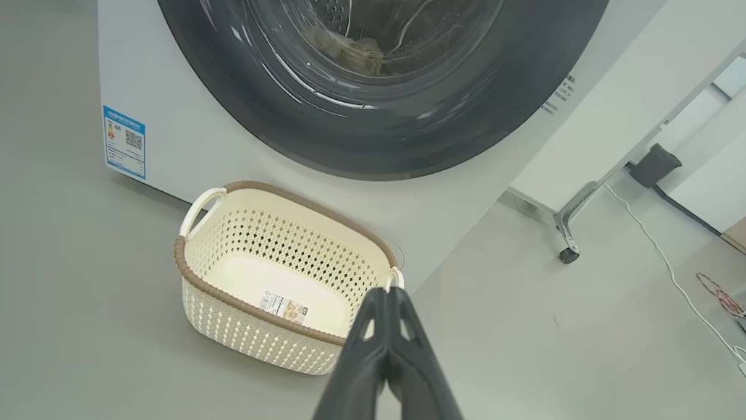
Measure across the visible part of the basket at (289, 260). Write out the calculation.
True size ≈ 24.6 cm
Opposite edges: (248, 354), (315, 204)
Size in the image = sqrt((315 - 248)^2 + (354 - 204)^2) = 164 px
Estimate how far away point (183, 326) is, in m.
0.49
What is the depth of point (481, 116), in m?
0.41
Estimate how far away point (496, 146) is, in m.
0.47
